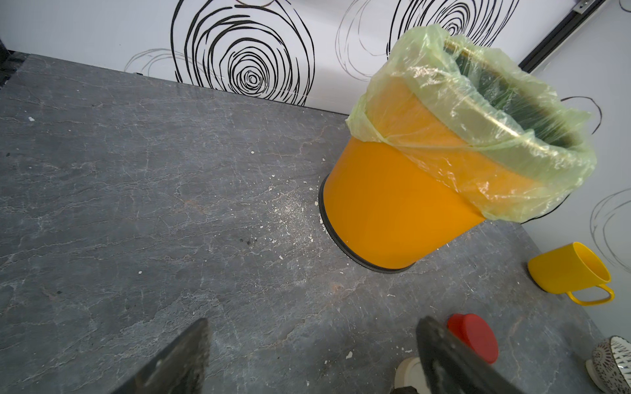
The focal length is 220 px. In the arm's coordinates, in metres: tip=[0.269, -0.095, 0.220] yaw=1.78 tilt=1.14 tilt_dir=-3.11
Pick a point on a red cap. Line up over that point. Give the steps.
Red cap: pixel (470, 327)
Spot straight below the gripper: (247, 357)
Gap right in the image: about 0.335 m
Gap up in the image: about 0.039 m
Image right, in the arm's axes = (cos(yaw), sin(yaw)) = (cos(1.78), sin(1.78)) = (-0.208, 0.978)
Image up, in the arm's axes = (-sin(yaw), cos(yaw)) = (-0.978, -0.208)
Move = gap right * image right + gap up * image up = 0.335 * (-0.208, 0.978) + 0.039 * (-0.978, -0.208) = (-0.108, 0.320) m
Target = tip + move = (0.269, -0.095) + (-0.108, 0.320) = (0.161, 0.225) m
Distance to move = sqrt((-0.108)^2 + 0.320^2) = 0.338 m
Lined up to begin with (within 0.02 m)? 0.338 >= 0.02, so no
